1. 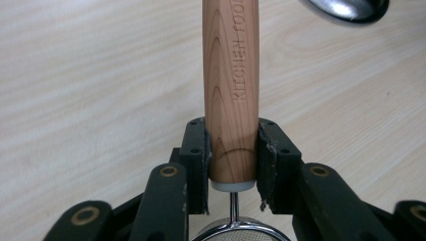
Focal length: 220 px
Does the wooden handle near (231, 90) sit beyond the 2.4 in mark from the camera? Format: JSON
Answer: {"result": true}
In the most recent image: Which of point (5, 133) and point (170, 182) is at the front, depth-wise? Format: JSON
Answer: {"result": "point (170, 182)"}
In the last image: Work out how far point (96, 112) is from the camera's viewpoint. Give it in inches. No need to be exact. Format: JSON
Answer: {"result_in": 6}
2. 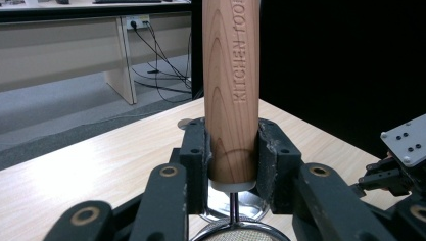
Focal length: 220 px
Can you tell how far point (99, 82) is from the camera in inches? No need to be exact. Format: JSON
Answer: {"result_in": 82}
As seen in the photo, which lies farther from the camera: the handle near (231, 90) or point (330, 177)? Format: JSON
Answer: {"result": "handle near (231, 90)"}
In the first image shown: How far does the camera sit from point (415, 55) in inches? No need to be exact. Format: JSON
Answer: {"result_in": 10}
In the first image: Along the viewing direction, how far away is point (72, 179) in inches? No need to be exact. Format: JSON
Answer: {"result_in": 6}
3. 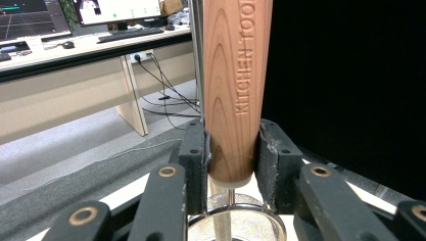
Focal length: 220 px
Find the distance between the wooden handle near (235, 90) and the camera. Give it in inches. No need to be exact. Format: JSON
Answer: {"result_in": 3}
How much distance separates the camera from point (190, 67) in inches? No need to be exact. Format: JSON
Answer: {"result_in": 71}
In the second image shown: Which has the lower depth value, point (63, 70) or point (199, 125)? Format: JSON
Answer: {"result": "point (199, 125)"}
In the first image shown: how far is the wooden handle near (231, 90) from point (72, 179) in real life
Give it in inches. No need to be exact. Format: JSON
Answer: {"result_in": 5}
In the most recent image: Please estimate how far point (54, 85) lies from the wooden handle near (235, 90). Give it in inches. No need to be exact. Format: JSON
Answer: {"result_in": 60}
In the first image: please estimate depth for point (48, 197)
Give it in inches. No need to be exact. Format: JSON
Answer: {"result_in": 5}
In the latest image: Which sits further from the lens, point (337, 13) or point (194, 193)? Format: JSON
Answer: {"result": "point (337, 13)"}
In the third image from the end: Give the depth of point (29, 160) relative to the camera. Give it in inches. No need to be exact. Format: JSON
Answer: {"result_in": 5}
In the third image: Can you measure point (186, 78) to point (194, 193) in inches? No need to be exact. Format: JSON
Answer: {"result_in": 70}
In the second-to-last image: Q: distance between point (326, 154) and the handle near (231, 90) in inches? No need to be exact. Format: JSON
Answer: {"result_in": 19}
